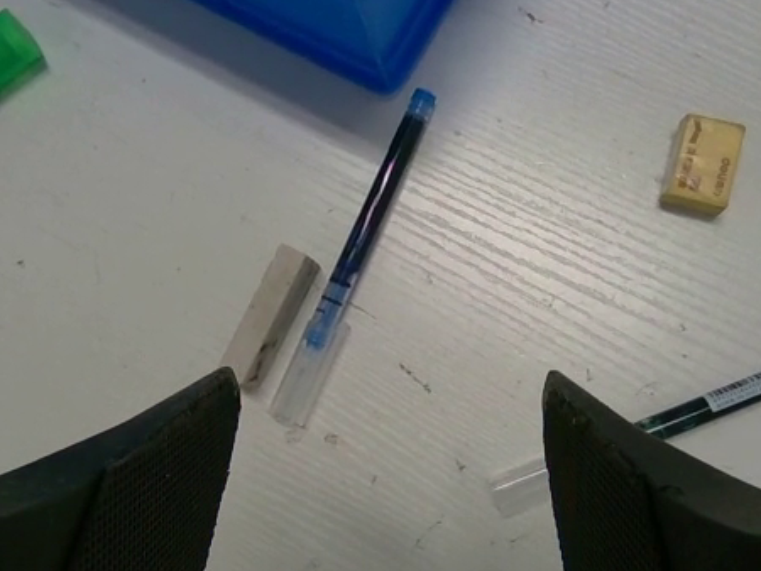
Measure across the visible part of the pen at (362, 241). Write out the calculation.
True size ≈ 14.3 cm
Opposite edges: (284, 423), (427, 91)
Apparent size = √((427 - 284)² + (423 - 91)²) = 361 px
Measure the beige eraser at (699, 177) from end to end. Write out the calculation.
True size ≈ 3.4 cm
Opposite edges: (692, 210), (714, 120)
Apparent size = √((714 - 692)² + (210 - 120)²) = 93 px
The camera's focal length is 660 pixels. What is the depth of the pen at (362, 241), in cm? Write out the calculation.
Distance = focal length · true size / apparent size = 660 · 14.3 / 361 = 26.1 cm
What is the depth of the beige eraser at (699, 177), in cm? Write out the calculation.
Distance = focal length · true size / apparent size = 660 · 3.4 / 93 = 24.1 cm
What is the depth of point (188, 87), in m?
0.284
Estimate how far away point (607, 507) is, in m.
0.102
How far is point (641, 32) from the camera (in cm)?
26.2
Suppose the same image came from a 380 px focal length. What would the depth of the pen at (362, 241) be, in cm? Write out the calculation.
Distance = focal length · true size / apparent size = 380 · 14.3 / 361 = 15.1 cm
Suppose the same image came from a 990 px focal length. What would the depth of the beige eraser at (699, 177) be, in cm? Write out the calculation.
Distance = focal length · true size / apparent size = 990 · 3.4 / 93 = 36.2 cm
